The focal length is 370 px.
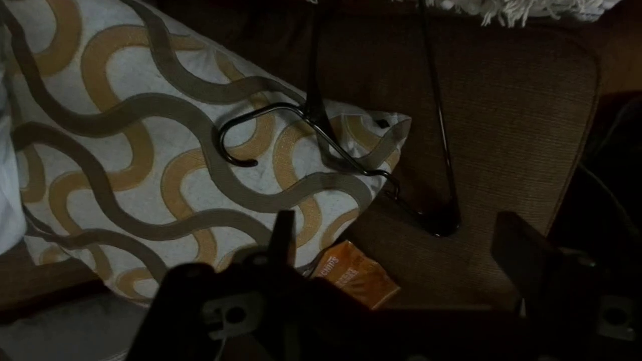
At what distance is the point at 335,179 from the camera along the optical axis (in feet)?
1.40

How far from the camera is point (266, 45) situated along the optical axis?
51.7cm

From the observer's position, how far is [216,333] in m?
0.11

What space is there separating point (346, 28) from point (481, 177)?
0.826ft

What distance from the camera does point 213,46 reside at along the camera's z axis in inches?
15.12

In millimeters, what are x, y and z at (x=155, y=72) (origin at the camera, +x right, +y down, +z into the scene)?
(-157, -102, 343)

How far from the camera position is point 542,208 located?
427mm

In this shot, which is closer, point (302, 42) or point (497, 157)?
point (497, 157)

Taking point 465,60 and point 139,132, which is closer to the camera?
point 139,132

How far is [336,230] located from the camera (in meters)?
0.45

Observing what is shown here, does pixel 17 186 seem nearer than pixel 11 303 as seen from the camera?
Yes

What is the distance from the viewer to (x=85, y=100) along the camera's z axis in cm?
34.0

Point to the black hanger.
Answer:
[368,172]

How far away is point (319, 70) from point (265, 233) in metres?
0.23

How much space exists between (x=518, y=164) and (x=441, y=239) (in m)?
0.13

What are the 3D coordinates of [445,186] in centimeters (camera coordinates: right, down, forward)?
(15.0, 0.5, 45.5)

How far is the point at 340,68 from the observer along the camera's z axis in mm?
483

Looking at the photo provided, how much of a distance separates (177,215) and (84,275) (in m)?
0.36
